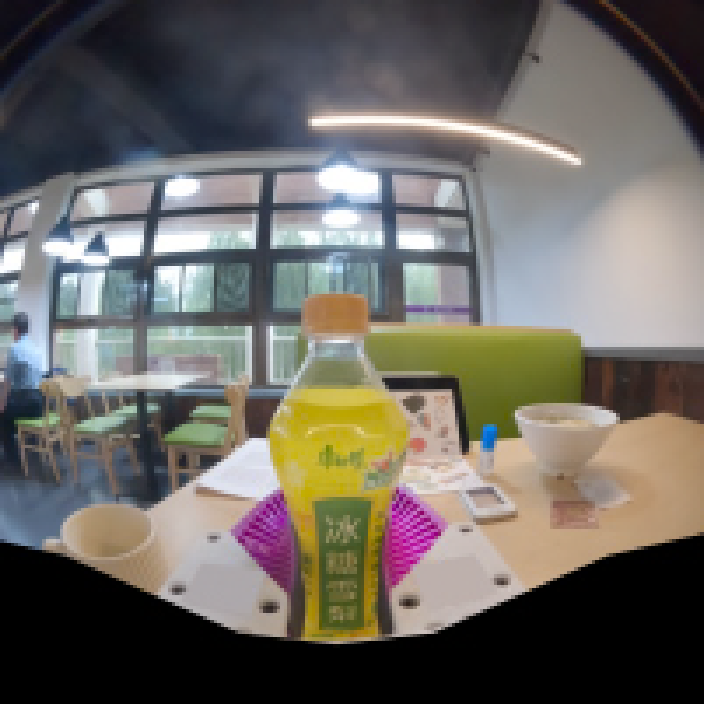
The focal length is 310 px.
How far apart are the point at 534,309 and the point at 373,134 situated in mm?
2349

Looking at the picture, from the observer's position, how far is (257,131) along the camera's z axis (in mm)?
2486

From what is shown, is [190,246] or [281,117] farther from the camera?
[190,246]

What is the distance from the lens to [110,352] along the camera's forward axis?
2678mm

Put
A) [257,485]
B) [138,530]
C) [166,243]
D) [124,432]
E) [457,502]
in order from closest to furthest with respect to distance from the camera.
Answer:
[138,530] → [457,502] → [257,485] → [124,432] → [166,243]

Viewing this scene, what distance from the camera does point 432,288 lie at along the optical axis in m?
3.14

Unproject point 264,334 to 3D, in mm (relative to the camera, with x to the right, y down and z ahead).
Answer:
(-912, -189, 3109)

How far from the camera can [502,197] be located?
2373 mm

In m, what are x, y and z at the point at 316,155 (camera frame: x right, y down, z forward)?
(-0.363, -2.201, 2.893)

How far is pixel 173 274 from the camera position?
291.5 centimetres

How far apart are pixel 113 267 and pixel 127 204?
0.86 meters

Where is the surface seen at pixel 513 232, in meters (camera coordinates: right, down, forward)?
(1.445, -1.075, 2.307)

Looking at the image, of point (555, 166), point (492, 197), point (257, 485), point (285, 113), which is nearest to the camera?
point (257, 485)

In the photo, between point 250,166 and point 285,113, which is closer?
point 285,113

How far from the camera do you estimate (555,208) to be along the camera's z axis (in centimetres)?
157.1

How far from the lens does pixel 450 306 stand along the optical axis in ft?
10.35

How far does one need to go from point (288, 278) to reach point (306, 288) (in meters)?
0.22

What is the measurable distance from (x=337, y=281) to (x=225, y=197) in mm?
1664

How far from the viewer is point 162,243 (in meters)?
2.89

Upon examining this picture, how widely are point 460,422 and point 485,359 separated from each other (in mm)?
694

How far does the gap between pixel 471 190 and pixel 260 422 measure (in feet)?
11.17

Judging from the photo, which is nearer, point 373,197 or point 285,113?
point 285,113

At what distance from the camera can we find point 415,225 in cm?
315.5
